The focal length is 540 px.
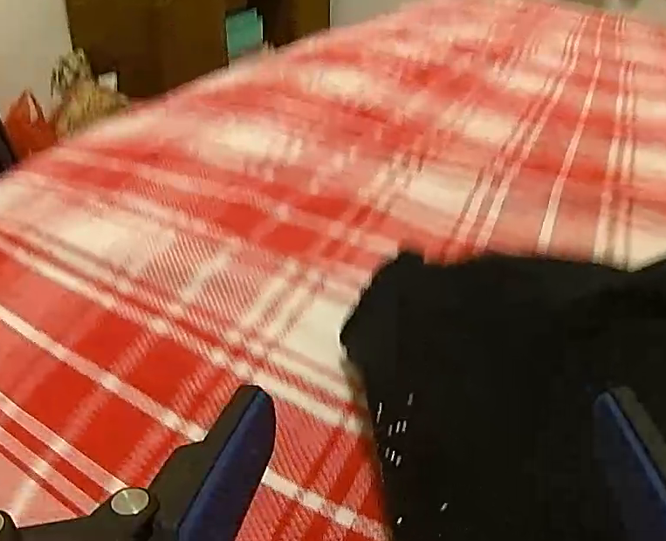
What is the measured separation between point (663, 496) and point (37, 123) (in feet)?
6.223

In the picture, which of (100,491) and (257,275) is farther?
(257,275)

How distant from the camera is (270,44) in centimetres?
226.0

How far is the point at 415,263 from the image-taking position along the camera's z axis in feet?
0.807

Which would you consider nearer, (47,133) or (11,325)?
(11,325)

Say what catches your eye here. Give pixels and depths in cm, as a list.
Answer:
- black pants (525, 434): 18.7 cm
- red-and-white plaid bedspread (164, 313): 26.6 cm

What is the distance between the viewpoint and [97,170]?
391mm

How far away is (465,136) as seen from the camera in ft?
1.516

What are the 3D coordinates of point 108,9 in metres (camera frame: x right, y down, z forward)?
(-0.839, -0.901, 1.638)

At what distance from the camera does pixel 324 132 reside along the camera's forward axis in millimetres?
443

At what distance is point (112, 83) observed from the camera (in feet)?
5.773

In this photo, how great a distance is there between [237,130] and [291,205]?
132mm

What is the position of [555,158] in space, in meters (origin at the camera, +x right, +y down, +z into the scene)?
(0.188, -0.096, 0.424)

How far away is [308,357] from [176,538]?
0.179m

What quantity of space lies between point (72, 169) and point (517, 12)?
103.1 cm

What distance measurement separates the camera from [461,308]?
22.2 centimetres

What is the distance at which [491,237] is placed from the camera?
1.081ft

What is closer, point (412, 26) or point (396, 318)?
point (396, 318)
